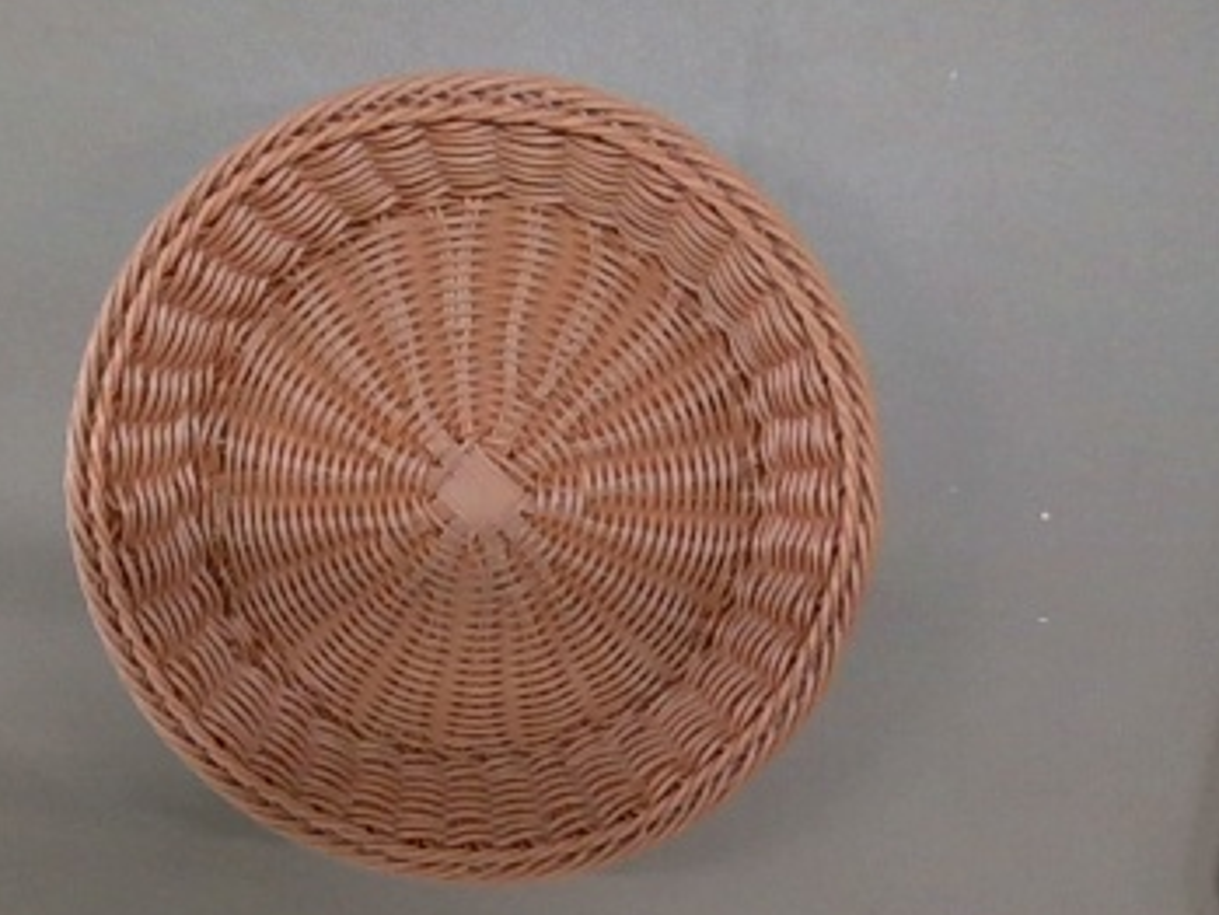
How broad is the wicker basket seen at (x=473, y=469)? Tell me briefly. 28.9 cm or so.
